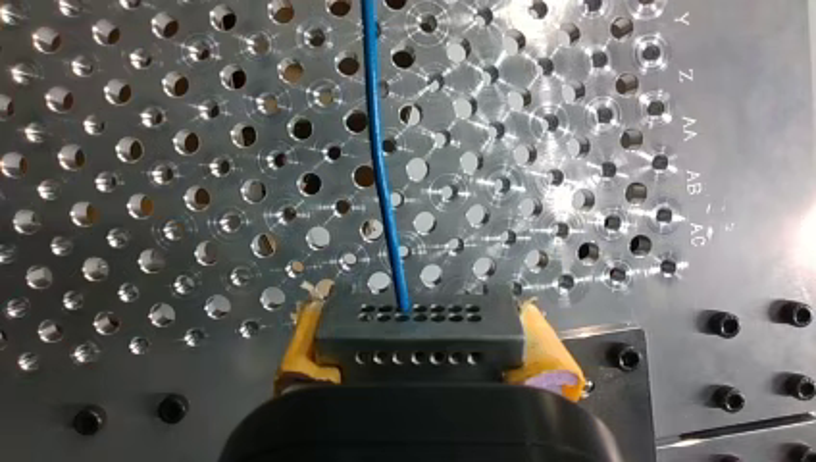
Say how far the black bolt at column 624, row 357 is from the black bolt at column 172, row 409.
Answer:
They're about 170mm apart.
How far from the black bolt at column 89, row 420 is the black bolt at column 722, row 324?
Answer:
I'd say 239mm.
